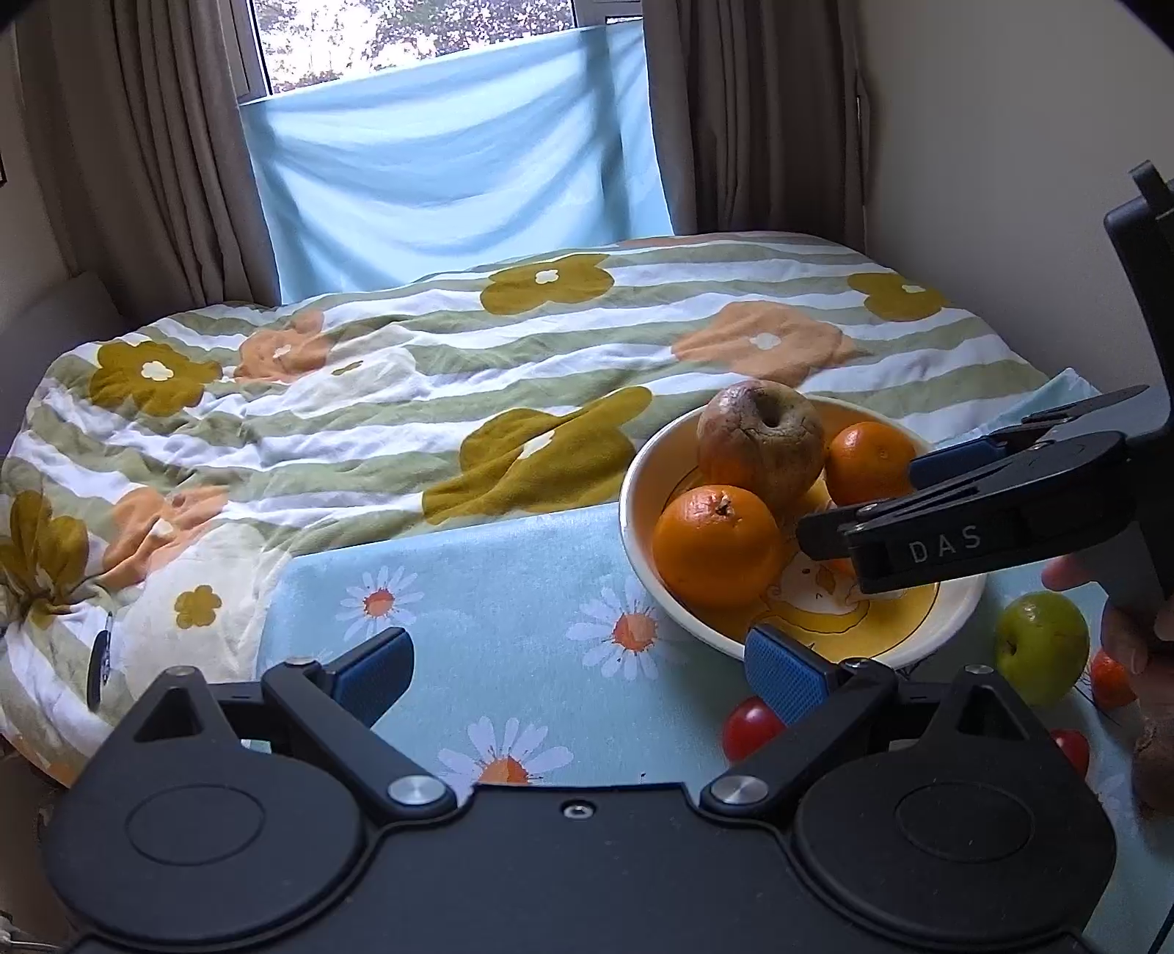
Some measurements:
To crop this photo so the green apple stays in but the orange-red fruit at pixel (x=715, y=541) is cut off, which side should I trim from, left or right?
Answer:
left
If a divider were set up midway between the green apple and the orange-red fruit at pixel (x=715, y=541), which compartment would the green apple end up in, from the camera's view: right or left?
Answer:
right
